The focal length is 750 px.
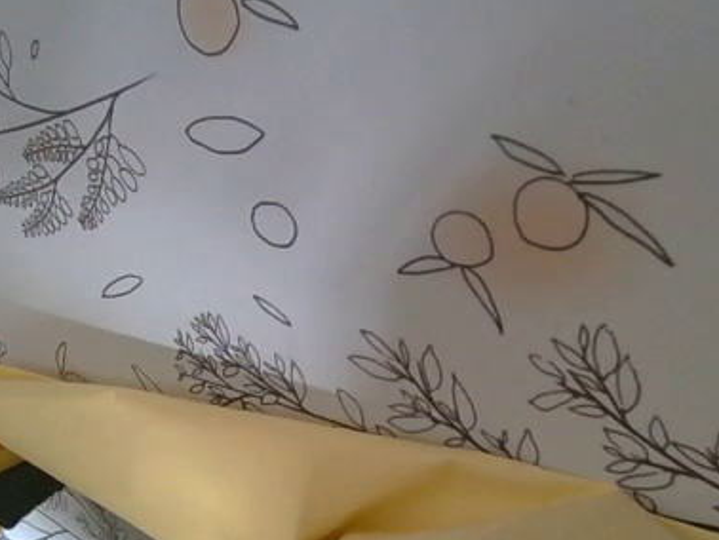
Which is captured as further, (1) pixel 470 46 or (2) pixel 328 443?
(2) pixel 328 443

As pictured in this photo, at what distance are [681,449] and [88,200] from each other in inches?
3.10

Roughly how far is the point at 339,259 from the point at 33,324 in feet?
0.229

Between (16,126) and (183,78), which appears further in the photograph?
(16,126)

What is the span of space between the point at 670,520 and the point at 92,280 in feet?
0.268

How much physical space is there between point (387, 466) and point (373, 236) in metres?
0.026

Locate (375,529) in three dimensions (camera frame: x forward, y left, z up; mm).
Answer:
(84, -2, -30)

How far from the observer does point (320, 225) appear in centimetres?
7.9

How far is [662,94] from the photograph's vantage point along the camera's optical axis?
56 millimetres

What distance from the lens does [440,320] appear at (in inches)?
2.96

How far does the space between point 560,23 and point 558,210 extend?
15 mm

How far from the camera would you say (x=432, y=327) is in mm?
76

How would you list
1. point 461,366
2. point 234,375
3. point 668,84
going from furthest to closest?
1. point 234,375
2. point 461,366
3. point 668,84

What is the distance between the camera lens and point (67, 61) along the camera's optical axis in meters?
0.092

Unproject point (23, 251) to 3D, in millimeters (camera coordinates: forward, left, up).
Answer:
(116, 53, 3)

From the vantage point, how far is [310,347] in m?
0.087

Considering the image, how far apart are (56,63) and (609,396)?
0.249 ft

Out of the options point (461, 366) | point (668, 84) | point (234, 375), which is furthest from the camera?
point (234, 375)

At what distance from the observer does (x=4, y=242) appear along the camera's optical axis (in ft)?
0.387

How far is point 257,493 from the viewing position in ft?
0.303

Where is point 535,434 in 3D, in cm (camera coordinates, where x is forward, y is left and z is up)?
(7.4, -1.7, -1.6)

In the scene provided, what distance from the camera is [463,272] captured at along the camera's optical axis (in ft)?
0.234

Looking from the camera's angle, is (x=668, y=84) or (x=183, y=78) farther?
(x=183, y=78)
